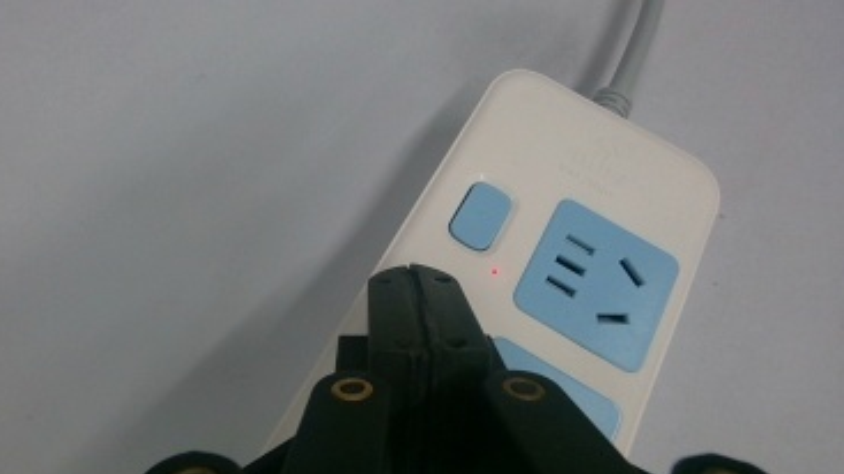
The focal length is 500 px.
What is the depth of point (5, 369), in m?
0.13
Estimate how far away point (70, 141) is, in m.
0.15
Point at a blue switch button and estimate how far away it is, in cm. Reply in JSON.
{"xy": [477, 222], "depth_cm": 12.4}
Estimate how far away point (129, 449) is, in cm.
13.0
